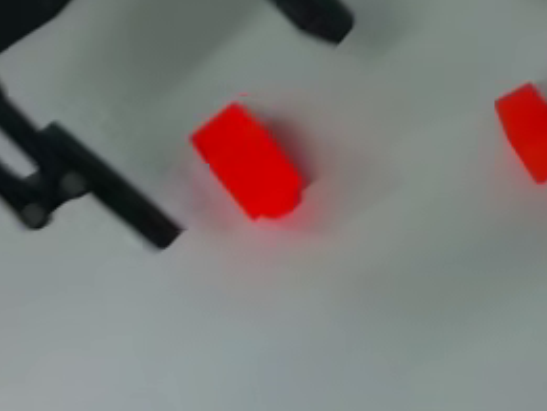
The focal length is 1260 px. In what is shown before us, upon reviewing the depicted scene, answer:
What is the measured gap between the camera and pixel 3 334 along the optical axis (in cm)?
32.5

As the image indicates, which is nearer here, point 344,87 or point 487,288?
point 487,288

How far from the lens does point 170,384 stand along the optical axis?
29.9 centimetres

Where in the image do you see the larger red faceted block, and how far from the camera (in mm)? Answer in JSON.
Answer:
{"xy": [248, 160], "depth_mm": 304}

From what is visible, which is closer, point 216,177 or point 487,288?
point 487,288

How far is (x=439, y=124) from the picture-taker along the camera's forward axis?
305 millimetres

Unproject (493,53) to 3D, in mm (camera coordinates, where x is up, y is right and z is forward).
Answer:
(37, 53, 308)

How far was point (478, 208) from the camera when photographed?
290 millimetres

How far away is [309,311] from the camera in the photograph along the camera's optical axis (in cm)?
29.4

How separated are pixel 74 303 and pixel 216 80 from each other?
0.070 meters

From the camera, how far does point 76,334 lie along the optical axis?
0.317 metres

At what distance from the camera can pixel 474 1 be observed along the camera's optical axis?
0.317 m

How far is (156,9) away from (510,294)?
0.139 meters

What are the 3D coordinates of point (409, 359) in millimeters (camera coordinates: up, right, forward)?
(-34, 30, 279)

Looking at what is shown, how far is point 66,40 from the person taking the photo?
1.201 feet

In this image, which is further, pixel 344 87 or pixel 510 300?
pixel 344 87

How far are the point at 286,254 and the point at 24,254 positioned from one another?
0.075m

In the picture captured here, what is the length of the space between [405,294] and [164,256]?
0.065 metres
